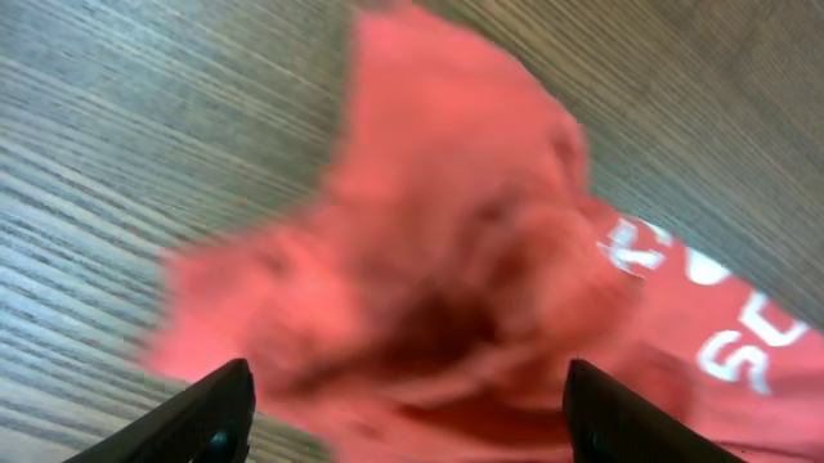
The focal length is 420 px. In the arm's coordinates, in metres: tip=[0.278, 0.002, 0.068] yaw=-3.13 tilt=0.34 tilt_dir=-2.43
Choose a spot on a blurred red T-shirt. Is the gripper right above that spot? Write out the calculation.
Blurred red T-shirt: pixel (465, 257)
Going straight down, the gripper lands at: (358, 269)
Gap right in the image ≈ 0.047 m
Gap up in the image ≈ 0.001 m
Image right, in the arm's axes = (cos(yaw), sin(yaw)) = (cos(-3.13), sin(-3.13)) = (-1.000, -0.012)
Image up, in the arm's axes = (-sin(yaw), cos(yaw)) = (0.012, -1.000)
Move = gap right × image right + gap up × image up = 0.047 × (-1.000, -0.012) + 0.001 × (0.012, -1.000) = (-0.047, -0.002) m
Goal = tip + move = (0.278, 0.002) + (-0.047, -0.002) = (0.231, 0.000) m
Distance to move = √((-0.047)² + (-0.002)²) = 0.047 m
Lined up (within 0.02 m)? 0.047 ≥ 0.02, so no
